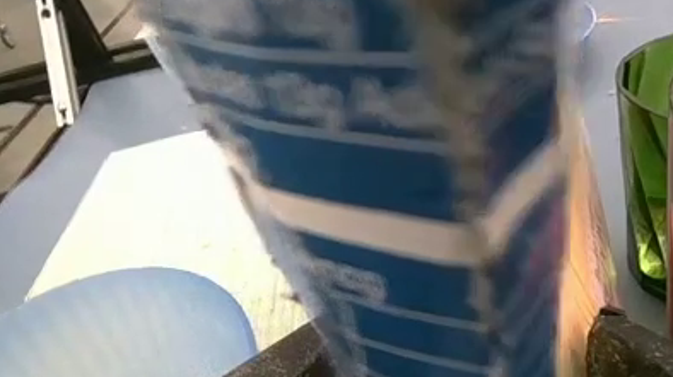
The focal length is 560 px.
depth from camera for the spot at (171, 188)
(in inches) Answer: The estimated depth of the spot at (171, 188) from the camera is 18.9 inches.
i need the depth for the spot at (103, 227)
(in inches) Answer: The spot at (103, 227) sits 18.1 inches from the camera.
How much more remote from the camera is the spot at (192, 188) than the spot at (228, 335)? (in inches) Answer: The spot at (192, 188) is farther from the camera than the spot at (228, 335) by 8.5 inches.
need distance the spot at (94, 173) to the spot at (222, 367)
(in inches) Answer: The spot at (94, 173) and the spot at (222, 367) sit about 13.3 inches from each other.
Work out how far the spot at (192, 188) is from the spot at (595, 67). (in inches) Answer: The segment joining the spot at (192, 188) and the spot at (595, 67) has a length of 14.0 inches.
